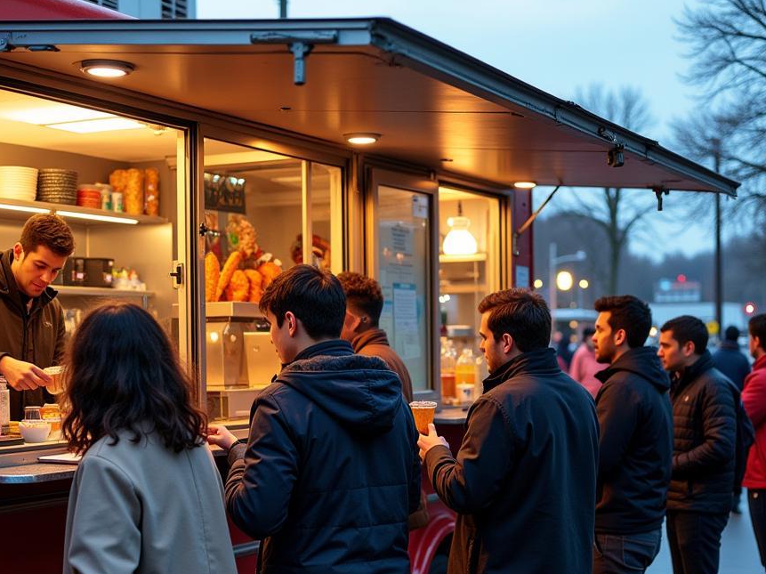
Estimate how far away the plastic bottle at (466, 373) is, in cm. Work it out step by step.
Endpoints: (464, 347), (468, 406)
Real size ≈ 38.3 cm
Apparent size = √((468 - 464)² + (406 - 347)²) = 59 px
Focal length ≈ 1210 px
Distance from the camera = focal length · real size / apparent size = 1210 · 38.3 / 59 = 785.5 cm
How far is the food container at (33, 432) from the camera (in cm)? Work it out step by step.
Endpoints: (18, 428), (52, 428)
Real size ≈ 12.0 cm
Apparent size = 52 - 18 = 34 px
Distance from the camera = focal length · real size / apparent size = 1210 · 12.0 / 34 = 427.1 cm
